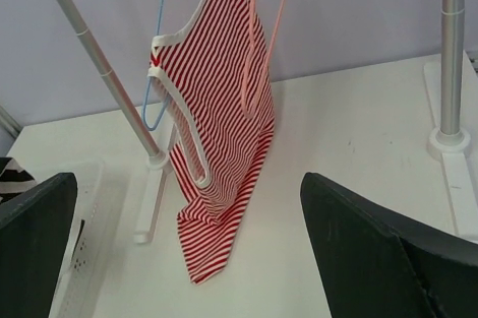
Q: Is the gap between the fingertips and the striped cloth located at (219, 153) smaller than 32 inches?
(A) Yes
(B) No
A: (A)
